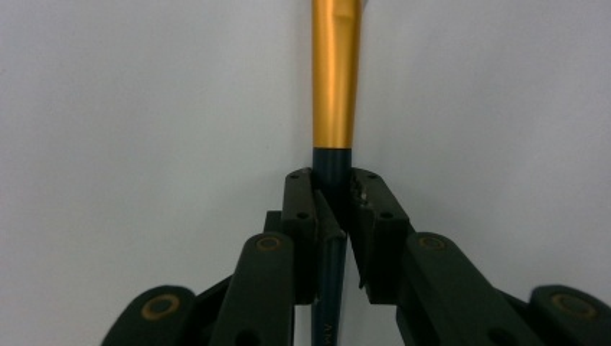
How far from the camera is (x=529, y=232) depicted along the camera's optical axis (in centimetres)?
11.8

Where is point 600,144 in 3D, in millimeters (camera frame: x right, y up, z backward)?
(107, 10, -113)

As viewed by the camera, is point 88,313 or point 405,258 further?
point 88,313

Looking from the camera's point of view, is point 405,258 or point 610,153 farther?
point 610,153

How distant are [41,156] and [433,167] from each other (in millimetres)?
148

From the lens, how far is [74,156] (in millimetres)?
117

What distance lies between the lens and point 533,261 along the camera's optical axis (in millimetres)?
120

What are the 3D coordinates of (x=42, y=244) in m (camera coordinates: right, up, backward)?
(-0.104, -0.028, -0.122)

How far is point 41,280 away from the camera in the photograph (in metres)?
0.124

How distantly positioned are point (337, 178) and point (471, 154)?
0.057 metres

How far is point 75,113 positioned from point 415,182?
129 mm

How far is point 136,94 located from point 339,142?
7.8cm

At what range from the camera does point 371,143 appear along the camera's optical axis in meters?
0.115

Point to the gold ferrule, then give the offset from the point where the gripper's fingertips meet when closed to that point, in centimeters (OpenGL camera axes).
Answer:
[335, 71], offset (-0.2, 3.5, 2.8)

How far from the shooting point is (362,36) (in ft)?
0.359

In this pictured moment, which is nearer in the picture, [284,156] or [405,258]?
[405,258]

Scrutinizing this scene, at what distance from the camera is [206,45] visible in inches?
4.37

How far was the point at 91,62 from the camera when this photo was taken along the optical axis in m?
0.113
